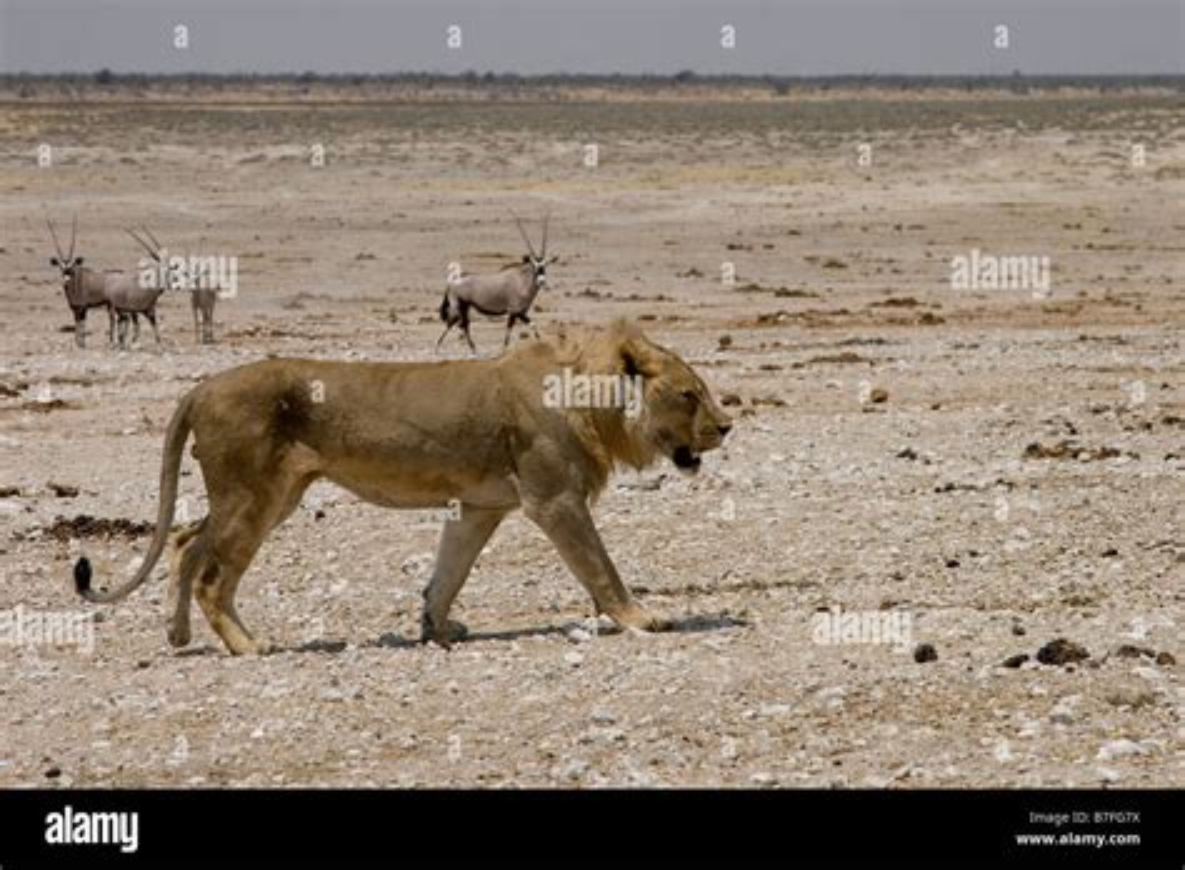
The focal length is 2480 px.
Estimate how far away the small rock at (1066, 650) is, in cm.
1068.8
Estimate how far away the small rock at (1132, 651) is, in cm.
1084.4
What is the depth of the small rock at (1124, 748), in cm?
946.1
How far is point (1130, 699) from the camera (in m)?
10.102
